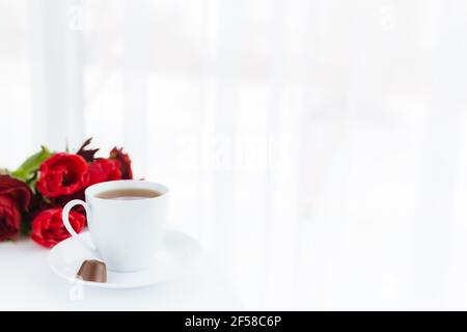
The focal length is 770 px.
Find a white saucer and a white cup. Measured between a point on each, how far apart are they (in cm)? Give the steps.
White saucer: at (116, 280), depth ~ 75.8 cm
White cup: at (122, 224), depth ~ 75.6 cm
Difference in the image plane ~ 5.6 cm
Depth difference = 75.8 - 75.6 = 0.2 cm
Total distance = sqrt(difference in the image plane**2 + depth difference**2) = sqrt(5.6**2 + 0.2**2) = 5.6 cm
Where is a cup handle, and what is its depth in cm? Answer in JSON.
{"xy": [70, 225], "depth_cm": 78.7}
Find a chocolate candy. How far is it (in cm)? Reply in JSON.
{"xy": [92, 271], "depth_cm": 74.6}
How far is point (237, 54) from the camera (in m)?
1.217
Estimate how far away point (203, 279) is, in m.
0.782
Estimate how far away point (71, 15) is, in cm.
122.5
